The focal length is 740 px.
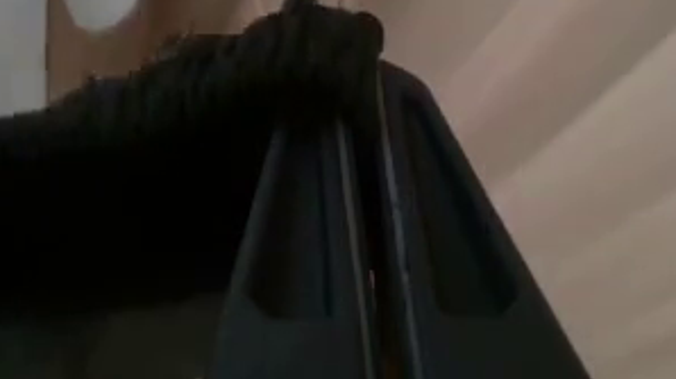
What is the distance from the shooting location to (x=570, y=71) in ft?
2.452

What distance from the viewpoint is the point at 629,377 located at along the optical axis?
1421 millimetres

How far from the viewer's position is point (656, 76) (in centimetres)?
72.2

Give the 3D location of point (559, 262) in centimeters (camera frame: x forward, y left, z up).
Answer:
(109.2, -31.6, -10.2)

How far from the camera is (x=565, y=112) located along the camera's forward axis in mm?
793

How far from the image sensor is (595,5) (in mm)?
674

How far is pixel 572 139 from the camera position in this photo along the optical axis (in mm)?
822

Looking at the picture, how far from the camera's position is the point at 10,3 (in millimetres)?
624

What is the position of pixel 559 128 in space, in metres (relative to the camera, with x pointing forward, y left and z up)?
(0.814, -0.240, 0.067)

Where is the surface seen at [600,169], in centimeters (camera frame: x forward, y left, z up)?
(87.0, -30.2, 2.5)

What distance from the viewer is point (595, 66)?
73.1 cm

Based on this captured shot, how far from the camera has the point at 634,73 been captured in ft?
2.370
